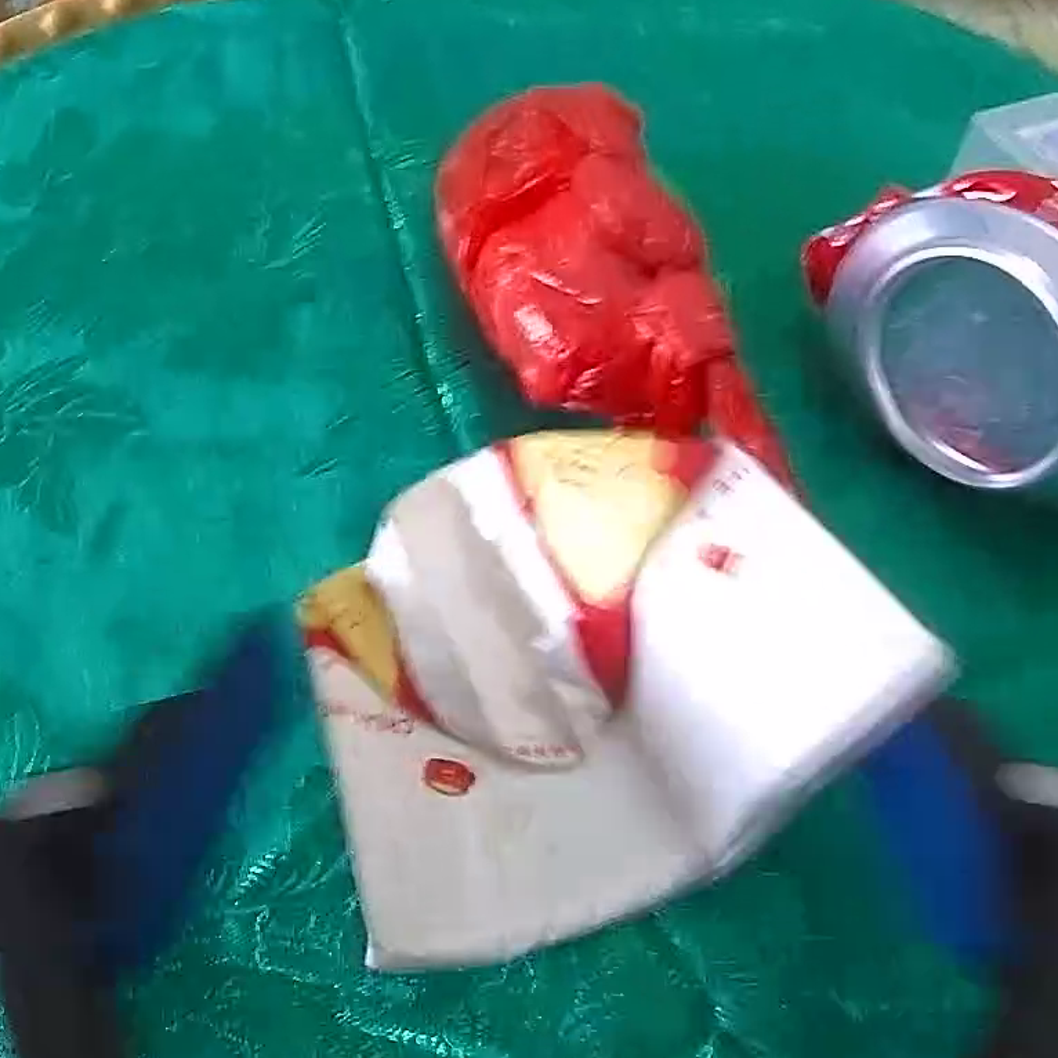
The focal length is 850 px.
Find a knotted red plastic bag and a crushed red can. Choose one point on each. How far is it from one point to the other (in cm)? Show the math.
Knotted red plastic bag: pixel (583, 261), depth ≈ 15.0 cm
Crushed red can: pixel (997, 340), depth ≈ 13.0 cm
Offset in the image plane ≈ 7.2 cm
Depth offset = 15.0 - 13.0 = 2.0 cm
Distance = sqrt(offset in the image plane^2 + depth offset^2) = sqrt(7.2^2 + 2.0^2) = 7.5 cm
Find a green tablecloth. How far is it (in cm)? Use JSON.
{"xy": [4, 383], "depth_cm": 16.3}
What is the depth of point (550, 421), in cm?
16.2
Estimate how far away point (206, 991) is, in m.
0.093
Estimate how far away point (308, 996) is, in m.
0.094
